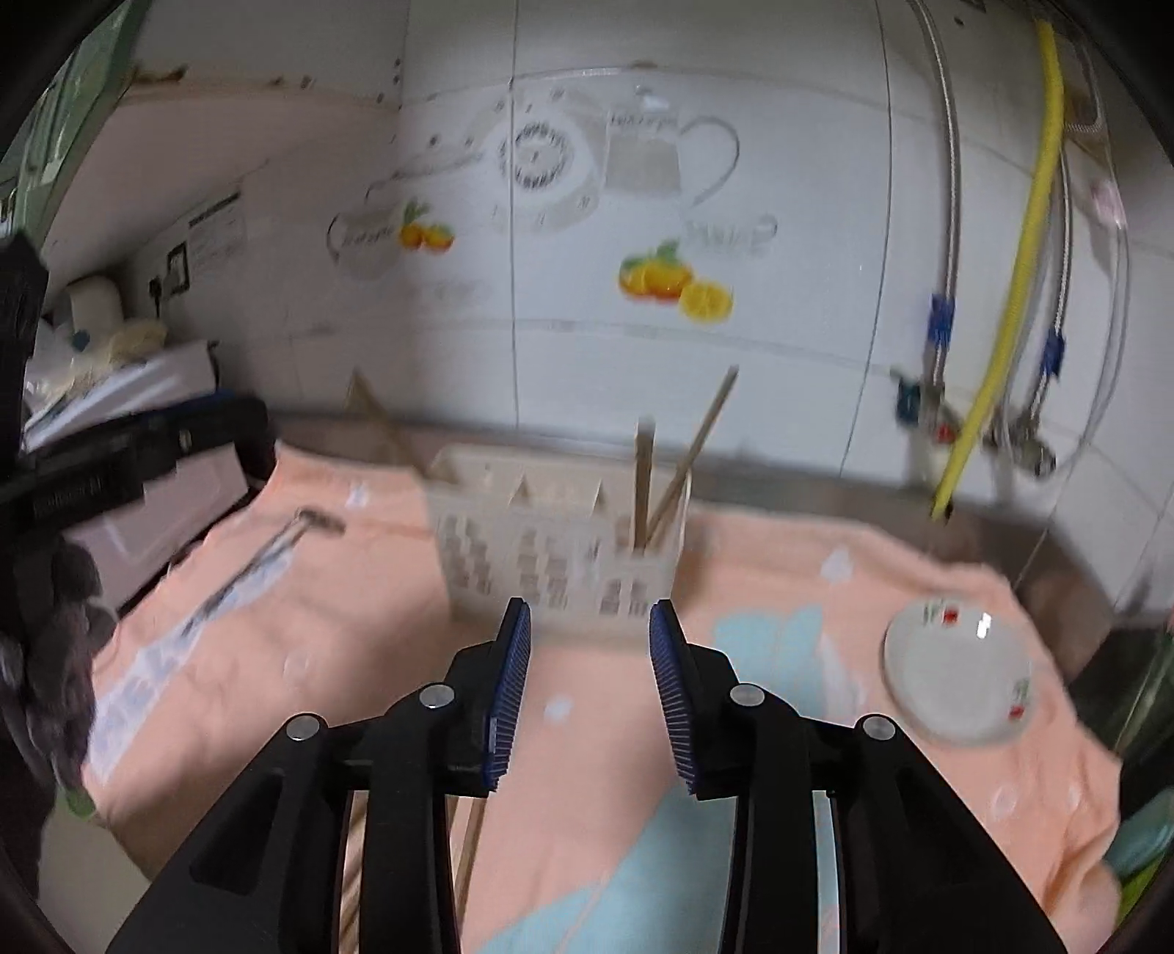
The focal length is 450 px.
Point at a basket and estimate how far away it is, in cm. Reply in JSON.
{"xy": [540, 528], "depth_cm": 30.1}
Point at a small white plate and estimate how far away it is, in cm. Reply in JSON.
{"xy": [955, 664], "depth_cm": 30.1}
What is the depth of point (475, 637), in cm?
37.1
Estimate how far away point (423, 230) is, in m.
0.365
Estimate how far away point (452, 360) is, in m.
0.437
